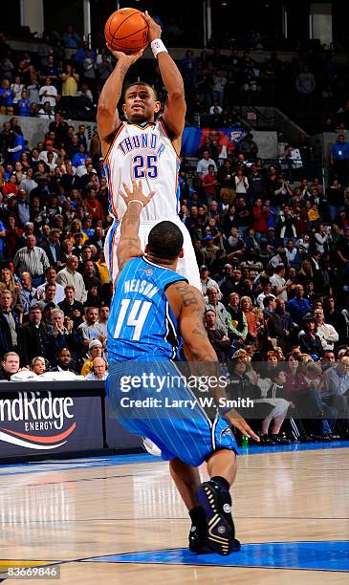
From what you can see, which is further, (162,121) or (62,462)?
(62,462)

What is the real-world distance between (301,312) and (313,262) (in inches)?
89.0

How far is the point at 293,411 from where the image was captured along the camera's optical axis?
15.7 m

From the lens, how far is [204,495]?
4898mm

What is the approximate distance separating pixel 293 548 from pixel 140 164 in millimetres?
3380

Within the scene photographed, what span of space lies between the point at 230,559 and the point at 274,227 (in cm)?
1749

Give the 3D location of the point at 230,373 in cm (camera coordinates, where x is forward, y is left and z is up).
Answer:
(1487, -83, -119)

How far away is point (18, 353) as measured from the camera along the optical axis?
1391 centimetres

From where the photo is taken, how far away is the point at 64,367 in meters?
13.9

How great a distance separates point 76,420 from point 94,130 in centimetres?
1133

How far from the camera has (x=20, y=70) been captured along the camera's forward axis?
912 inches

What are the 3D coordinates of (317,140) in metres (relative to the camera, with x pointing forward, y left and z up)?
(27.75, -3.95, 4.20)

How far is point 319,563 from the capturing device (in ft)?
15.8

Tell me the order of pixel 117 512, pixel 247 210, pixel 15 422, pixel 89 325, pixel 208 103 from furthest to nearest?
pixel 208 103
pixel 247 210
pixel 89 325
pixel 15 422
pixel 117 512

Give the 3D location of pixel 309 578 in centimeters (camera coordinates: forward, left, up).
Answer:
(439, -59, -125)

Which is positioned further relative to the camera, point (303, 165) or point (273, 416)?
point (303, 165)

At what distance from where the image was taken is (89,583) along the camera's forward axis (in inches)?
175

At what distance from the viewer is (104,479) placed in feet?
33.6

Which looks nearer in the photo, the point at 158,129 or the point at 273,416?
the point at 158,129

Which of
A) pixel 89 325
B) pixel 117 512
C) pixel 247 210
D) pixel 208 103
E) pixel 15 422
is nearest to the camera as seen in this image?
pixel 117 512

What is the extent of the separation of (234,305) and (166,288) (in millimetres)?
11663

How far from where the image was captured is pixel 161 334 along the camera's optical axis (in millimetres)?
5379

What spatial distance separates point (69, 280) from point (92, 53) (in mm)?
11564
